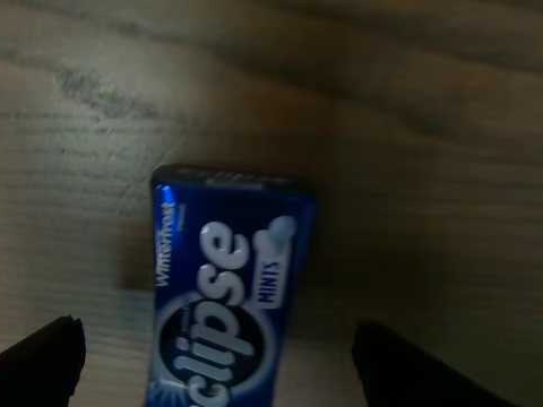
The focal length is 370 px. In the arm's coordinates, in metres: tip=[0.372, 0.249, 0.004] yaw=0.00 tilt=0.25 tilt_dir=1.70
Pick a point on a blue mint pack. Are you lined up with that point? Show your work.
Blue mint pack: pixel (231, 282)
Where the gripper would land: (224, 320)
Gap right in the picture ≈ 0.002 m
Gap up in the picture ≈ 0.016 m
Picture right, in the arm's axes = (cos(yaw), sin(yaw)) = (cos(0.00), sin(0.00)) = (1.000, 0.000)
Picture up, in the arm's axes = (-sin(yaw), cos(yaw)) = (0.000, 1.000)
Move = gap right × picture right + gap up × picture up = 0.002 × (1.000, 0.000) + 0.016 × (0.000, 1.000) = (0.002, 0.016) m
Goal = tip + move = (0.372, 0.249) + (0.002, 0.016) = (0.374, 0.265) m
Distance to move = √(0.002² + 0.016²) = 0.016 m
Lined up (within 0.02 m)? 0.016 < 0.02, so yes
